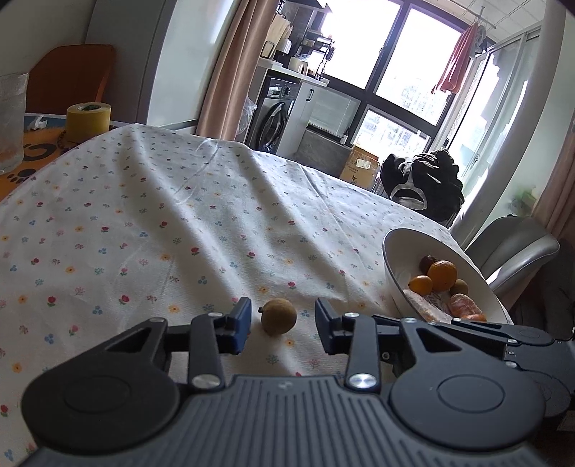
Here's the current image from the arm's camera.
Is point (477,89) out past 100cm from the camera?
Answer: yes
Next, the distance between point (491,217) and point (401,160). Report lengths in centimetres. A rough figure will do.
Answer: 57cm
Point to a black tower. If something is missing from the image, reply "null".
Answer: null
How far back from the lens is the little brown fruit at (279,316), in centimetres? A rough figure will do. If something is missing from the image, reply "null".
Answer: 18cm
